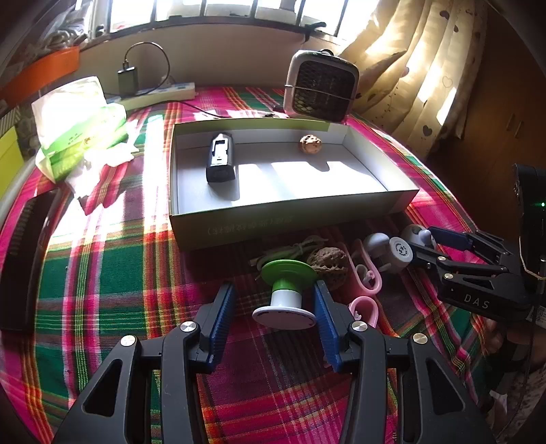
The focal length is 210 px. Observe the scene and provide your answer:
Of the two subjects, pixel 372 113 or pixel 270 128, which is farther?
pixel 372 113

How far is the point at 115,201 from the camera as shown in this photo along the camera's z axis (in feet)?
0.506

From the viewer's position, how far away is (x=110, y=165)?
6.76 inches

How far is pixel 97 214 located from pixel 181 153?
113 millimetres

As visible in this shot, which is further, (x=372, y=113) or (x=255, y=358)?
(x=372, y=113)

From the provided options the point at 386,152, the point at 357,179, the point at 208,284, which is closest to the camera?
the point at 208,284

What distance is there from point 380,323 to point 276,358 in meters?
0.078

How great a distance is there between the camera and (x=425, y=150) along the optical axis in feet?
2.311

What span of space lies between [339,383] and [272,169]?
19.8 centimetres

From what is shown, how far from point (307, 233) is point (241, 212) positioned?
0.211 feet

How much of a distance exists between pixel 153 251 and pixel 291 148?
0.200 meters

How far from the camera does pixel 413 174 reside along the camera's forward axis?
0.299 metres

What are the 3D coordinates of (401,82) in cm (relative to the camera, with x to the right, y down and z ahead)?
(47.8, -55.7, 52.2)

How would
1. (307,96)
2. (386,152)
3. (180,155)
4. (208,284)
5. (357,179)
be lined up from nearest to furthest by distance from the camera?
(208,284)
(180,155)
(357,179)
(307,96)
(386,152)

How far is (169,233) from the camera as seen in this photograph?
0.145 metres

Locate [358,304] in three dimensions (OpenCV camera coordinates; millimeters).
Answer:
(52, 44, 117)

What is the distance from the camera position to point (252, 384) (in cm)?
9.3

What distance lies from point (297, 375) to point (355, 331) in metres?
0.053

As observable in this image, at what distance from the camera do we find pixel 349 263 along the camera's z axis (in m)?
0.134

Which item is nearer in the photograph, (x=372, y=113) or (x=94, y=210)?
(x=94, y=210)

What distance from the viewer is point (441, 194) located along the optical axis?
283mm

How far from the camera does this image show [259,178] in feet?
0.653

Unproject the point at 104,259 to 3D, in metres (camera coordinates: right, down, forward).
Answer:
(-0.126, 0.020, 0.120)
